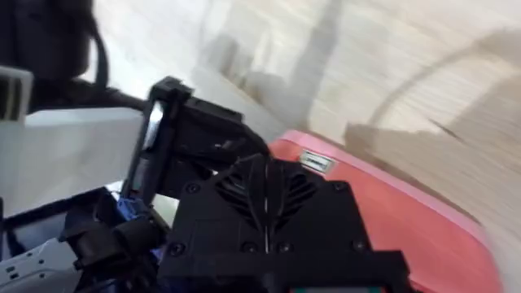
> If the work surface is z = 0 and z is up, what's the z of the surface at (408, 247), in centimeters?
6.6 centimetres
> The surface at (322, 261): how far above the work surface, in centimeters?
23.2 centimetres
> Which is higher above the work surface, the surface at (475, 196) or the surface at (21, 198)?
the surface at (21, 198)
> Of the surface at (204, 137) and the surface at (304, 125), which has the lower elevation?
the surface at (304, 125)
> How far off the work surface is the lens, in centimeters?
30.1 centimetres
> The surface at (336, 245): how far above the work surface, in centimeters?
22.0 centimetres
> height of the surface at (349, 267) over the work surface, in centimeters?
23.0 centimetres
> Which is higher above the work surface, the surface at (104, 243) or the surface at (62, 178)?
the surface at (62, 178)
